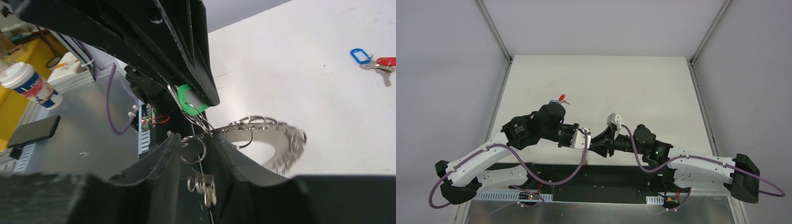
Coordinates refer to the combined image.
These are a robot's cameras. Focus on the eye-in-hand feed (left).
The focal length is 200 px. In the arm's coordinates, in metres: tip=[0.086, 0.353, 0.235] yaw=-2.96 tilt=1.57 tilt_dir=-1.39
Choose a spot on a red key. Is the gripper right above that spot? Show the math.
Red key: at (385, 61)
Where the gripper would land: (244, 210)
Gap right in the image ≈ 0.304 m
Gap up in the image ≈ 0.236 m
Image right, in the arm's axes = (cos(yaw), sin(yaw)) = (cos(-2.96), sin(-2.96)) = (-0.984, -0.181)
Image up, in the arm's axes = (-sin(yaw), cos(yaw)) = (0.181, -0.984)
Move = gap right × image right + gap up × image up = 0.304 × (-0.984, -0.181) + 0.236 × (0.181, -0.984) = (-0.256, -0.287) m
Target = tip + move = (0.086, 0.353) + (-0.256, -0.287) = (-0.170, 0.066) m
Distance to move = √((-0.256)² + (-0.287)²) = 0.385 m
Lined up (within 0.02 m)? 0.385 ≥ 0.02, so no
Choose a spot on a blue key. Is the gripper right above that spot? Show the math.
Blue key: at (362, 55)
Where the gripper would land: (244, 210)
Gap right in the image ≈ 0.280 m
Gap up in the image ≈ 0.269 m
Image right, in the arm's axes = (cos(yaw), sin(yaw)) = (cos(-2.96), sin(-2.96)) = (-0.984, -0.181)
Image up, in the arm's axes = (-sin(yaw), cos(yaw)) = (0.181, -0.984)
Move = gap right × image right + gap up × image up = 0.280 × (-0.984, -0.181) + 0.269 × (0.181, -0.984) = (-0.227, -0.315) m
Target = tip + move = (0.086, 0.353) + (-0.227, -0.315) = (-0.141, 0.038) m
Distance to move = √((-0.227)² + (-0.315)²) = 0.388 m
Lined up (within 0.02 m)? 0.388 ≥ 0.02, so no
